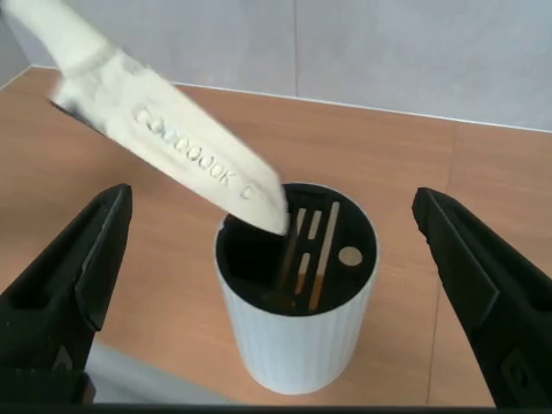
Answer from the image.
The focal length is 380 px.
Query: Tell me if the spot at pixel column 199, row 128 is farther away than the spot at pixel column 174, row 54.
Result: no
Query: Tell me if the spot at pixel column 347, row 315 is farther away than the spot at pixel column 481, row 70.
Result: no
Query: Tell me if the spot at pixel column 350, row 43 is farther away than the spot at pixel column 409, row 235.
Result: yes
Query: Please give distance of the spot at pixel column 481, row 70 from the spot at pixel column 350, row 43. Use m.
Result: 0.220
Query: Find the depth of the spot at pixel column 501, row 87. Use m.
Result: 0.649
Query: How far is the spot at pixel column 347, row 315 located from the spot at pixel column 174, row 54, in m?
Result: 0.731
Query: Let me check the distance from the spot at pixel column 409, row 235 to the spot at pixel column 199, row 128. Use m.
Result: 0.449
